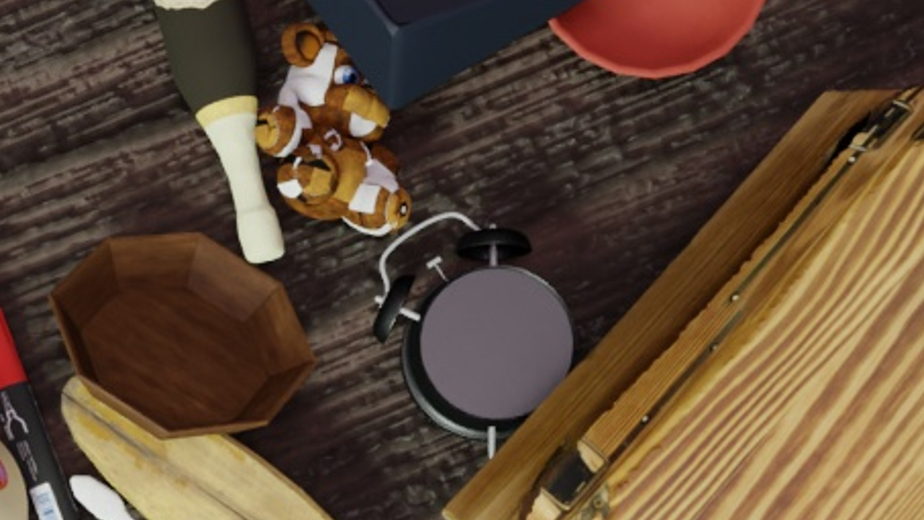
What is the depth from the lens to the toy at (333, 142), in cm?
93.7
